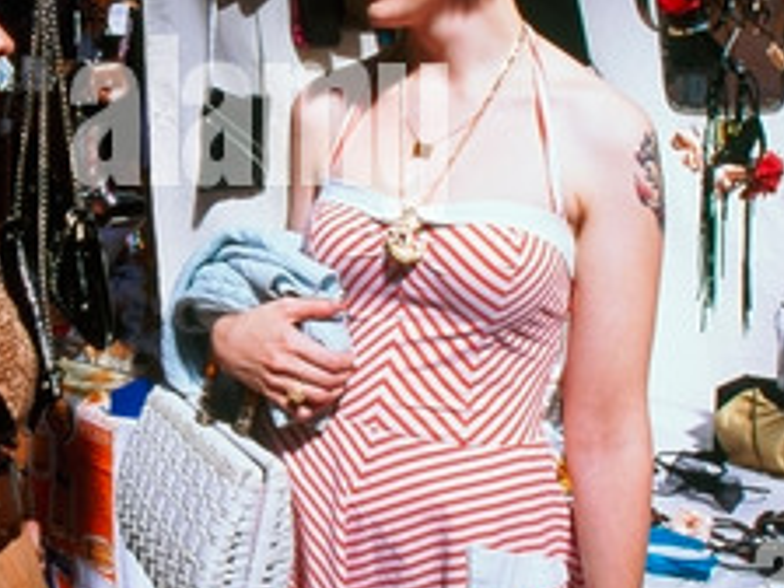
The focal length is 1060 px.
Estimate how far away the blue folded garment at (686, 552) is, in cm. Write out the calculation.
Endpoints: (647, 550), (717, 559)
True span ≈ 14.3 cm
Span in the image = √((717 - 647)² + (559 - 550)²) = 71 px
Distance = focal length × true span / span in the image = 1060 × 14.3 / 71 = 213.5 cm
